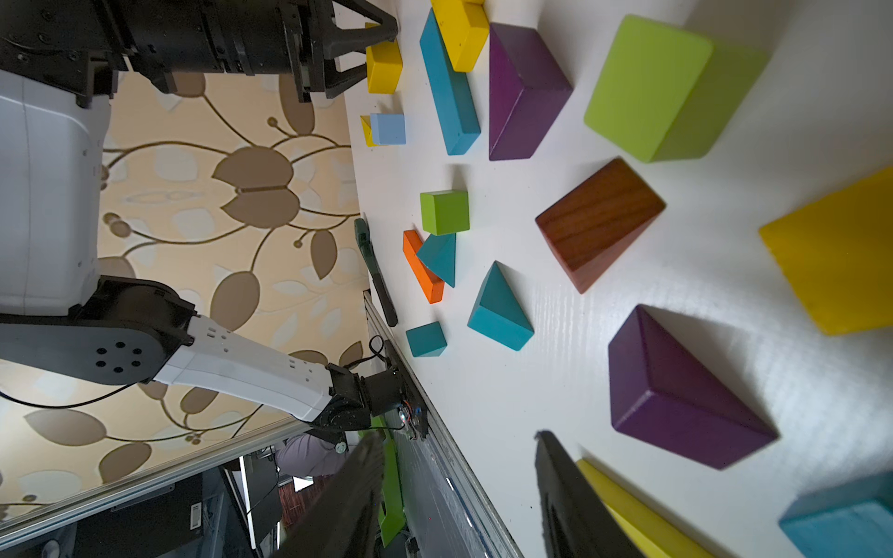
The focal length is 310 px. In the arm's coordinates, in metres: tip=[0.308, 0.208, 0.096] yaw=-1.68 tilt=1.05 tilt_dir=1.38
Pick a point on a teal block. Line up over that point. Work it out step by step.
Teal block: at (435, 252)
Going straight down, the gripper lands at: (616, 367)
Error right in the image ≈ -0.179 m
Error up in the image ≈ -0.008 m, ignoring height (the point only appears above the landing spot because of the viewpoint)
Image right, in the arm's axes = (cos(yaw), sin(yaw)) = (cos(-1.68), sin(-1.68)) = (-0.109, -0.994)
Image up, in the arm's axes = (-sin(yaw), cos(yaw)) = (0.994, -0.109)
Move = error right · image right + error up · image up = -0.179 · (-0.109, -0.994) + (-0.008) · (0.994, -0.109) = (0.012, 0.179) m
New position = tip + move = (0.308, 0.208) + (0.012, 0.179) = (0.320, 0.387) m
Length of the move = √(0.012² + 0.179²) = 0.179 m
Lined up already (within 0.02 m)? 0.179 ≥ 0.02, so no
